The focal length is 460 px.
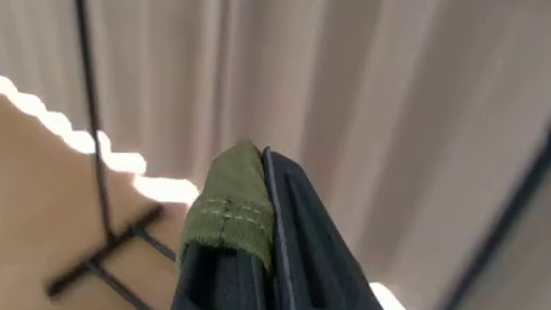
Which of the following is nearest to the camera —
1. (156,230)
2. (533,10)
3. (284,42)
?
(533,10)

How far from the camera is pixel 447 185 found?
0.912 metres

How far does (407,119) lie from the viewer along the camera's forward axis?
34.18 inches

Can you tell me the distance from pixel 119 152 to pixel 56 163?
0.614 feet

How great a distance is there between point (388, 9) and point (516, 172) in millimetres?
352

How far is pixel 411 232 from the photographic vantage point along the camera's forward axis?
1.016m

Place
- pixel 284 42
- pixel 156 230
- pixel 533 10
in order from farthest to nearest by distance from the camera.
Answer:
pixel 156 230, pixel 284 42, pixel 533 10

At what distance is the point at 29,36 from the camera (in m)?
1.200

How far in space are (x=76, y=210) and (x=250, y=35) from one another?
26.50 inches

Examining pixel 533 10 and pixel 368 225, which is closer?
pixel 533 10

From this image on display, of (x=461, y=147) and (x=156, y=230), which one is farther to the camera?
(x=156, y=230)

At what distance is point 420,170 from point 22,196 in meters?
1.013

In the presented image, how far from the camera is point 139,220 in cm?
118.2

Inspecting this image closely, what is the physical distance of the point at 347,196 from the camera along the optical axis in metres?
1.049

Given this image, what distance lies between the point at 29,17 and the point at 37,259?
0.622m

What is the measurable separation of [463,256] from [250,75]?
0.575m

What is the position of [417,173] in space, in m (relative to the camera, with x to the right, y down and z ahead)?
(0.269, 0.037, 0.920)

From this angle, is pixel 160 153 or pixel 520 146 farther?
pixel 160 153

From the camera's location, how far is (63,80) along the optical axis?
124.5 cm

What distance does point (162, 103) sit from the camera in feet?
3.611

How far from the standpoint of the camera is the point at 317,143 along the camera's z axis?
0.974 metres

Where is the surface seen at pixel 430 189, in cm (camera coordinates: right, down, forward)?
(29.6, 6.8, 93.1)

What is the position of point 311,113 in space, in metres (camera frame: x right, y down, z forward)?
(0.068, -0.080, 0.924)
